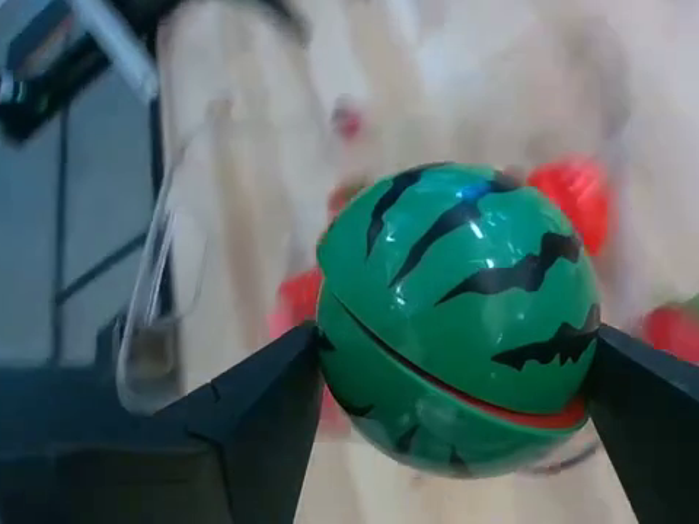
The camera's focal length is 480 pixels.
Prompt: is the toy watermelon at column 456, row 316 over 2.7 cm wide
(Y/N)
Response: Y

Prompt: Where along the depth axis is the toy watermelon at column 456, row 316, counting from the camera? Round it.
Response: 8 cm

